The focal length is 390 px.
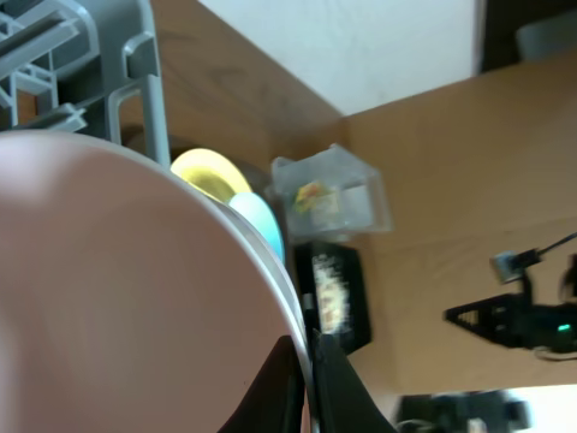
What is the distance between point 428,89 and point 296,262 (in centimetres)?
68.2

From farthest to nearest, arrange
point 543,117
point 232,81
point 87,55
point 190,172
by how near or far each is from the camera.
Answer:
1. point 543,117
2. point 232,81
3. point 190,172
4. point 87,55

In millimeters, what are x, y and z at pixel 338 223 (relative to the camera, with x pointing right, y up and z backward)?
(97, -13, -755)

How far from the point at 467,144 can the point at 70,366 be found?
1.036 m

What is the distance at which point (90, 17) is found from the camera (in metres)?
0.268

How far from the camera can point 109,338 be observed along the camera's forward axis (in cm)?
12.1

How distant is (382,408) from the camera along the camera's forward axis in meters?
0.889

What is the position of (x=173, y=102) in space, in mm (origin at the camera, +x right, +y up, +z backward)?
(-125, 124, -430)

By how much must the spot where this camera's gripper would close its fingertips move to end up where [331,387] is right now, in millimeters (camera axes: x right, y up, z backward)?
(5, 5, 30)

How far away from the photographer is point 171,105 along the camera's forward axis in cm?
42.5

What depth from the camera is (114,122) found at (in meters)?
0.265

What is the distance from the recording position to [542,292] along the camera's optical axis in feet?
3.025

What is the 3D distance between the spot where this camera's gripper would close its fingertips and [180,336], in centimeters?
4.0

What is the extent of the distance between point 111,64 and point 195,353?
0.743 feet

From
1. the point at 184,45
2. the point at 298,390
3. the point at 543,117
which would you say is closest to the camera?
the point at 298,390

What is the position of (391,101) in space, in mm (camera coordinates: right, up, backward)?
(281, 313, -1055)

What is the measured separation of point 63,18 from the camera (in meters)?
0.207

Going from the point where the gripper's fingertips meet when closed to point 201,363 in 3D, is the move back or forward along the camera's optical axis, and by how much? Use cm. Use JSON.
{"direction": "forward", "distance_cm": 2.2}

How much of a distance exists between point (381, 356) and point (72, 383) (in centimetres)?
94.6

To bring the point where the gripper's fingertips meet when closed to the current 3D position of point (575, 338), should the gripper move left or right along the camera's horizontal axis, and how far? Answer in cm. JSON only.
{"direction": "right", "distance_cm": 34.7}

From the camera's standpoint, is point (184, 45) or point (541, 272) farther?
point (541, 272)

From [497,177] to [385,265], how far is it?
36.8 cm

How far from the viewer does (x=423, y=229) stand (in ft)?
3.420

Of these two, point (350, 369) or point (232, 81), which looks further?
point (232, 81)

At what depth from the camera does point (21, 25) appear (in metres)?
0.266

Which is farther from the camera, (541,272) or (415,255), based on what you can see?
(415,255)

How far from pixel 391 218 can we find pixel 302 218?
1.673 feet
